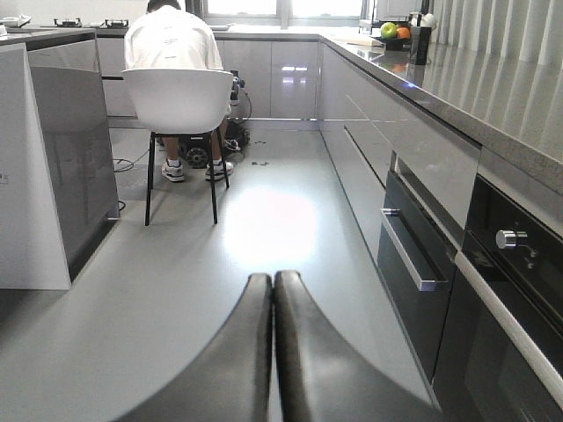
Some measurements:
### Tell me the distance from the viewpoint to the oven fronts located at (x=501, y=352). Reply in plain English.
Around 2.5 feet.

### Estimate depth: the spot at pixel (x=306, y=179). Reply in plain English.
It's 9.2 feet away.

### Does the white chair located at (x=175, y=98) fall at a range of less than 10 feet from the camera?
Yes.

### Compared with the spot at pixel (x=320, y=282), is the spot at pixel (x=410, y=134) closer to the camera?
Yes.

